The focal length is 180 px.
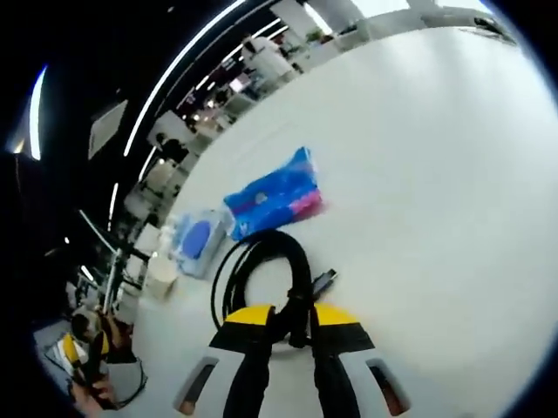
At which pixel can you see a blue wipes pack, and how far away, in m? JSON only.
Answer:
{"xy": [196, 237], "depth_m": 0.311}

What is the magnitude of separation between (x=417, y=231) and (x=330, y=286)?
7.5 centimetres

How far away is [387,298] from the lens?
0.098 metres

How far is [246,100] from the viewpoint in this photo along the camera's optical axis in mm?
2191

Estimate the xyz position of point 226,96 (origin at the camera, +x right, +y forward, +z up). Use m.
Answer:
(-0.913, 2.161, 1.782)

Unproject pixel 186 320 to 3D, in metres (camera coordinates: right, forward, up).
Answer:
(-0.158, 0.220, -0.158)

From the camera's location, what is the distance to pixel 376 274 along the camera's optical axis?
0.112m

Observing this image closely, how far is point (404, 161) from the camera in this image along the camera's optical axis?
14.1 centimetres

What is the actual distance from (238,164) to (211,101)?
344.8 cm

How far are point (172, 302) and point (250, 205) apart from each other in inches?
10.07

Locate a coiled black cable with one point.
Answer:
[258,268]

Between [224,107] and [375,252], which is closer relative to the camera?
[375,252]

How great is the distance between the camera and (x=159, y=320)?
0.285 meters

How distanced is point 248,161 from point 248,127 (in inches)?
12.40

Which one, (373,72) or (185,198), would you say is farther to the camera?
(185,198)

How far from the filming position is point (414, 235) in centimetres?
10.7

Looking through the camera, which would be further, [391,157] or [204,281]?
[204,281]

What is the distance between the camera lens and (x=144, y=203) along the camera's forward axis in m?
4.082

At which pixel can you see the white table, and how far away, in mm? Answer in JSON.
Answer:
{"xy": [418, 174], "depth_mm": 125}

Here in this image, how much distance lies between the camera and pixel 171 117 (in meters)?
3.799
